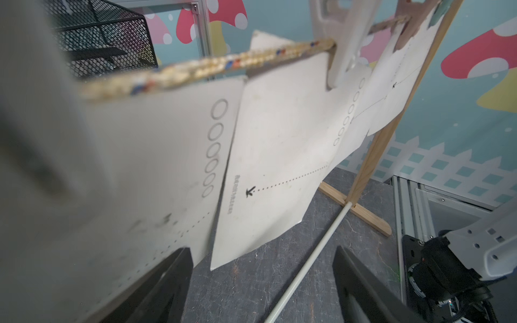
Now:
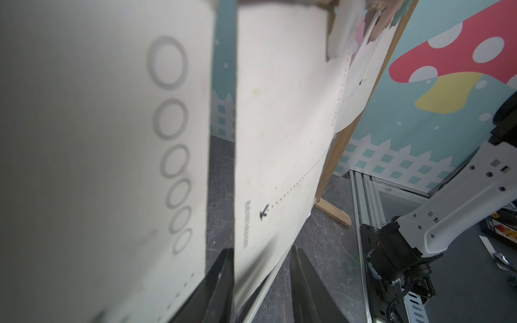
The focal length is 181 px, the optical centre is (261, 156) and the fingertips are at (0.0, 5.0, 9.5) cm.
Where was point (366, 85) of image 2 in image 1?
[401, 87]
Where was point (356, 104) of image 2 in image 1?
[391, 107]
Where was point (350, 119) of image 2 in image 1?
[385, 122]
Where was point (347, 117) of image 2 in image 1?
[380, 120]
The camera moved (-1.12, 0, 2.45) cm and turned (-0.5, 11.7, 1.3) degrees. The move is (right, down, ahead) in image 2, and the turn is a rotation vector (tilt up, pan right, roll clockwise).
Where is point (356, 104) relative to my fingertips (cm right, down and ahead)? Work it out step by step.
Same point in image 1: (391, 107)
Lens distortion: small
Corrected for the turn = (391, 107) rotated by (0.5, -11.7, -1.3) degrees = (341, 109)
Parallax in x = 341 - 356 = -15 px
Pixels from centre = 341 - 261 = 80 px
Depth = (focal length * move right - pixels from centre * move ahead) / parallax = (181 * (-1.12) - 80 * 2.45) / (-15) = (-202.72 - 196) / (-15) = -398.72 / (-15) = 26.6 cm
Right of the camera ≈ 14.1 cm
Down from the camera ≈ -7.2 cm
Offset = (right, down, depth) - fingertips = (14.1, -7.2, 26.6) - (0.0, 5.0, 9.5) = (14.1, -12.2, 17.1) cm
Between the fingers? no
